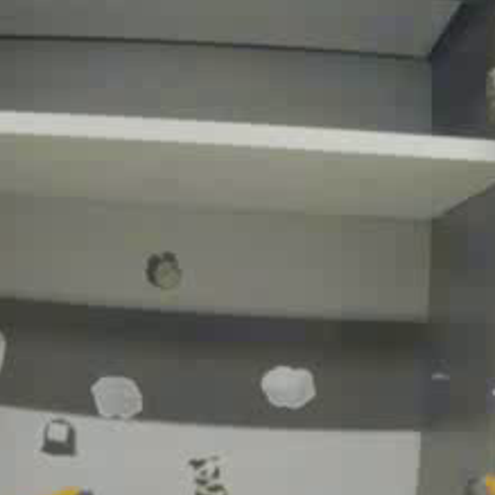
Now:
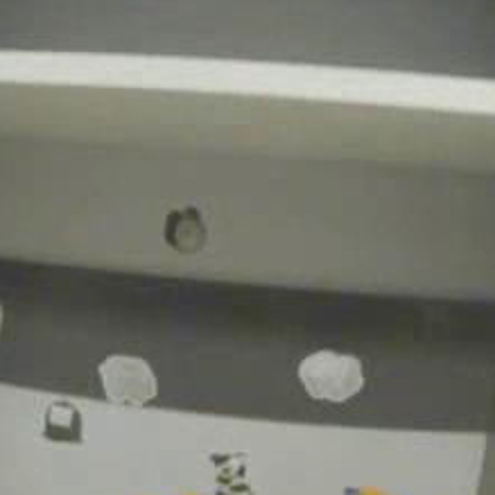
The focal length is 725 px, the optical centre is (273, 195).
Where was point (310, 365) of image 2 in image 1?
[271, 378]
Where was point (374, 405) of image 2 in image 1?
[325, 411]
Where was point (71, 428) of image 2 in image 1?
[66, 442]
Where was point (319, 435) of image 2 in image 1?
[281, 438]
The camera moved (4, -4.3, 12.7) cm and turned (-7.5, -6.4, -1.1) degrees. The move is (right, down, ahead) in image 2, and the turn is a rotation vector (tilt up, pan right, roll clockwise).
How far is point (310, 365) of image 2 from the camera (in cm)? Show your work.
Match in image 1: (271, 378)
Lens distortion: too large to triangulate
Depth by eye ≈ 55.2 cm
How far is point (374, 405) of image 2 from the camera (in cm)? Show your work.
Match in image 1: (325, 411)
Lens distortion: too large to triangulate
Depth by eye ≈ 54.6 cm
